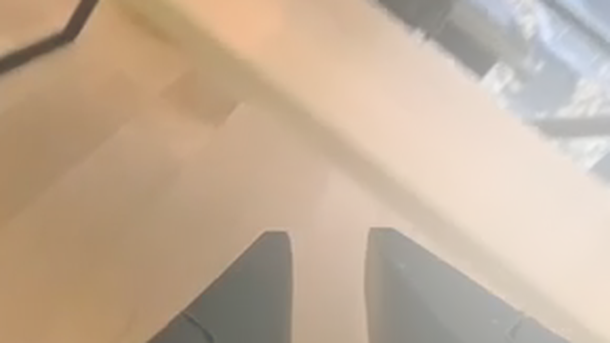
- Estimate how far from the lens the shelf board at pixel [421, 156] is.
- approximately 10.4 inches
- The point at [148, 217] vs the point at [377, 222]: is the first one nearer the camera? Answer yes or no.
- yes
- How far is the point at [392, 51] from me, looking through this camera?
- approximately 13.5 inches
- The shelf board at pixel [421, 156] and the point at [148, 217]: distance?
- approximately 6.7 inches
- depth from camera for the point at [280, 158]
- approximately 20.1 inches
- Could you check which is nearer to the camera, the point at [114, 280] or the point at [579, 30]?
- the point at [114, 280]
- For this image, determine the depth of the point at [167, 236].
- approximately 14.5 inches
